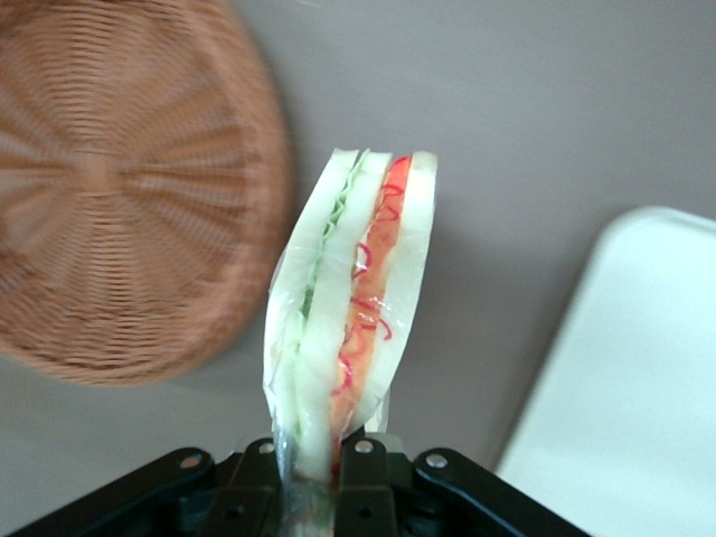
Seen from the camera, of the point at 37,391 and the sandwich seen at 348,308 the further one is the point at 37,391.
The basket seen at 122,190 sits twelve inches from the camera.
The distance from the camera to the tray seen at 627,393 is twelve inches.
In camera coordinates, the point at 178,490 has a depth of four inches.
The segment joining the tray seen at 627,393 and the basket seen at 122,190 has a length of fifteen inches.
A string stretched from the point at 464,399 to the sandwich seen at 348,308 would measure nine inches.
